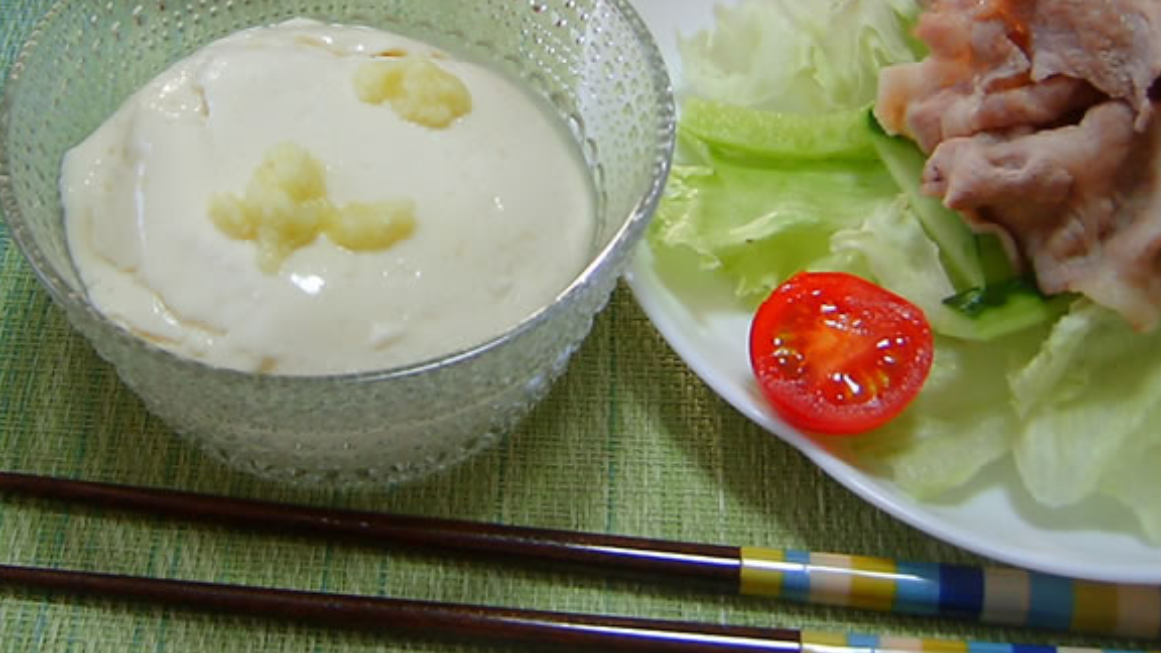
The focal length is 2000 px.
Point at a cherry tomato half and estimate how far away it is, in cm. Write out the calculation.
Location: (839, 351)
Edges: (748, 337), (928, 365)
Size in pixels = √((928 - 748)² + (365 - 337)²) = 182 px
Real size ≈ 3.0 cm
Depth = focal length · real size / size in pixels = 2000 · 3.0 / 182 = 33.0 cm
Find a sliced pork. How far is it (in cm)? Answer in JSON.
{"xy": [1129, 208], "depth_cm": 33.2}
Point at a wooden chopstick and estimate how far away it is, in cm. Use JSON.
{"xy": [762, 565], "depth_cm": 32.3}
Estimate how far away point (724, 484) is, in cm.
33.9
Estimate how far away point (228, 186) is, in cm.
34.1
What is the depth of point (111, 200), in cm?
34.2
